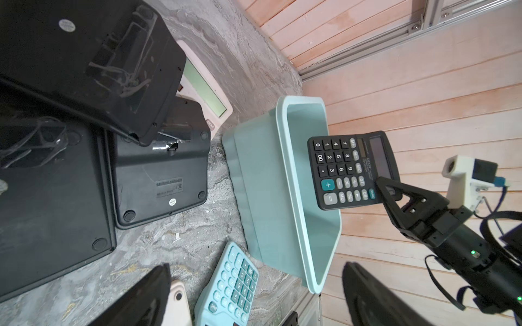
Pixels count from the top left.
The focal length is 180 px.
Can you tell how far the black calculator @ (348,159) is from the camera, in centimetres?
Estimated at 30.9cm.
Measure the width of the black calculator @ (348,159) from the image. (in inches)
roughly 5.8in
